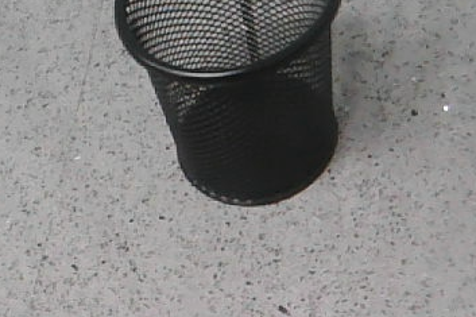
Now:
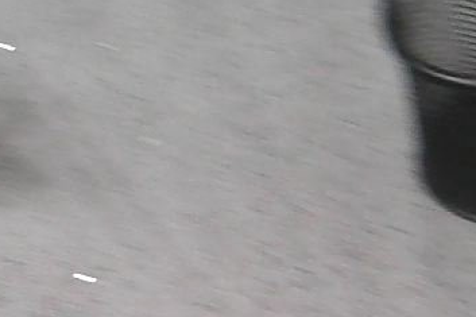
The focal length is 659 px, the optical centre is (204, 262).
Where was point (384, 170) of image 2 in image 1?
[147, 162]
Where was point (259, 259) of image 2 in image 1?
[30, 260]
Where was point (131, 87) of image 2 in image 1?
out of view
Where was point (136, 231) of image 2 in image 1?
out of view
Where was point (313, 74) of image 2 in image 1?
[77, 75]
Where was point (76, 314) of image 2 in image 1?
out of view
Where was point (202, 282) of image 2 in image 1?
out of view
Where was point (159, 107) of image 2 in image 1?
out of view
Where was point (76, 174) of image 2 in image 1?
out of view
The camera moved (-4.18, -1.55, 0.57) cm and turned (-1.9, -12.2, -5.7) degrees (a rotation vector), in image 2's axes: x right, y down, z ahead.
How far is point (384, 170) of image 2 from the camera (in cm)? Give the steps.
Same point in image 1: (147, 162)
Lens distortion: small
With the camera's turn undone = (147, 162) rotated by (1.9, 12.2, 5.7) degrees = (299, 141)
Parallax in x = 299 - 384 = -85 px
Pixels from centre = 299 - 204 = 95 px
Depth = (focal length · move right - pixels from centre · move ahead) / parallax = (659 · (-4.18) - 95 · 0.57) / (-85) = (-2754.62 - 54.15) / (-85) = -2808.77 / (-85) = 33.0 cm
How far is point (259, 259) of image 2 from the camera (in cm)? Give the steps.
Same point in image 1: (30, 260)
Lens distortion: small
With the camera's turn undone = (30, 260) rotated by (1.9, 12.2, 5.7) degrees = (176, 229)
Parallax in x = 176 - 259 = -83 px
Pixels from centre = 176 - 204 = -28 px
Depth = (focal length · move right - pixels from centre · move ahead) / parallax = (659 · (-4.18) - (-28) · 0.57) / (-83) = (-2754.62 - (-15.96)) / (-83) = -2738.66 / (-83) = 33.0 cm
